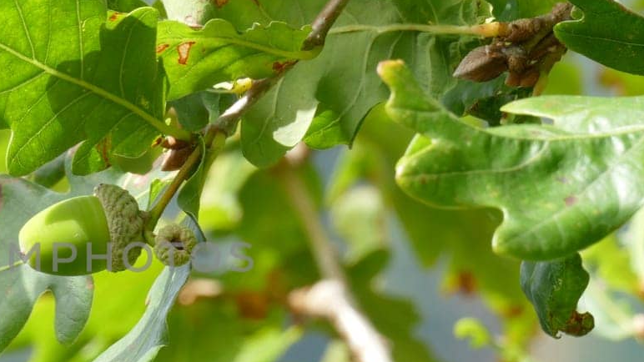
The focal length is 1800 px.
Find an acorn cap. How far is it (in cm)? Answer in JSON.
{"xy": [122, 224], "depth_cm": 34.8}
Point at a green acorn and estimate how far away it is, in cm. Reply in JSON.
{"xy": [84, 234], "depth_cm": 34.2}
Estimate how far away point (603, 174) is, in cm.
29.5
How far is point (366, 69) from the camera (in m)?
0.357
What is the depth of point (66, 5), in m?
0.347
